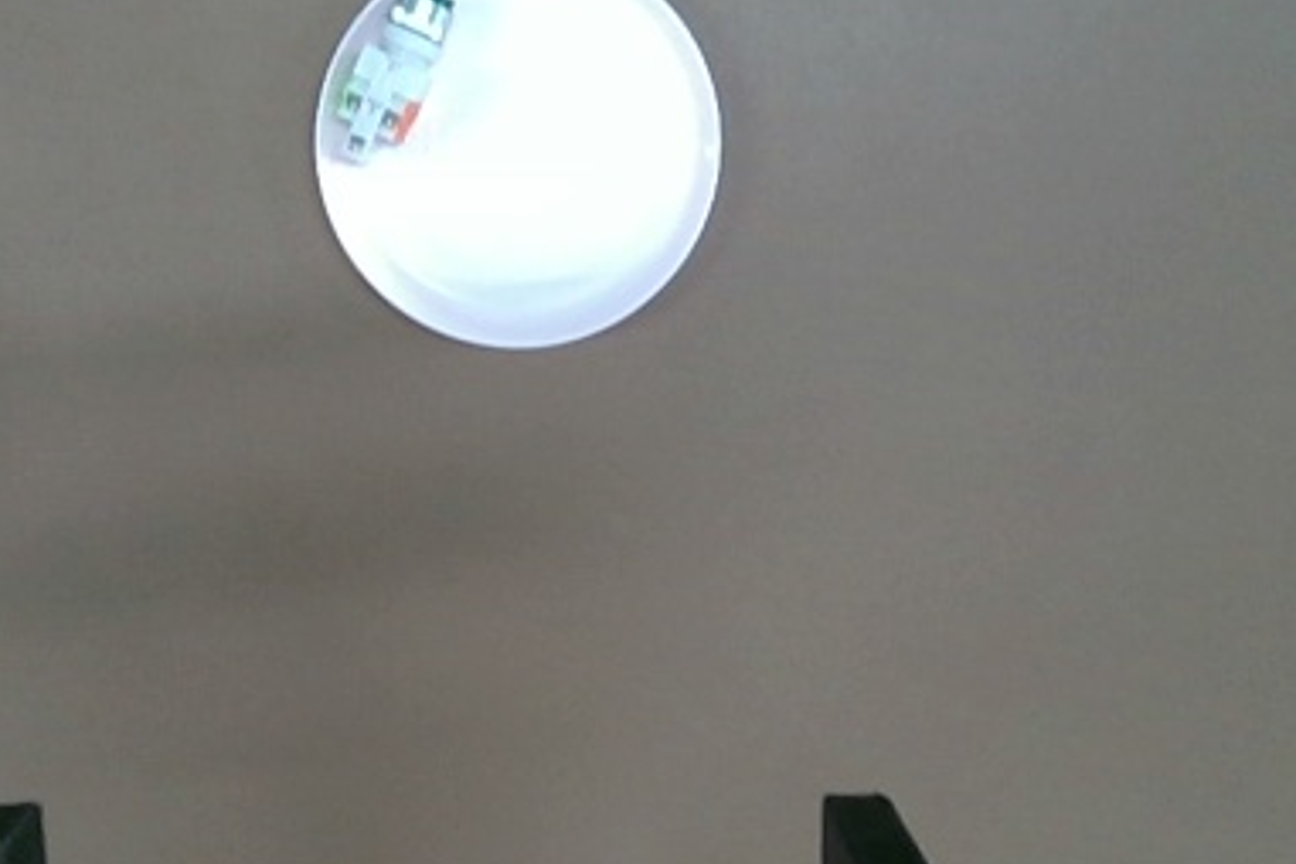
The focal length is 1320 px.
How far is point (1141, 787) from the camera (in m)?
0.66
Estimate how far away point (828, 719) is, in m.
0.66
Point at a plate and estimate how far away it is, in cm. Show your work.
Location: (549, 188)
Opposite edges: (318, 142), (719, 142)
Apparent size = 719 - 318 = 401 px
Real size ≈ 18.3 cm
Distance = focal length * real size / apparent size = 1320 * 18.3 / 401 = 60.2 cm
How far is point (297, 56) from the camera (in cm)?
61.3
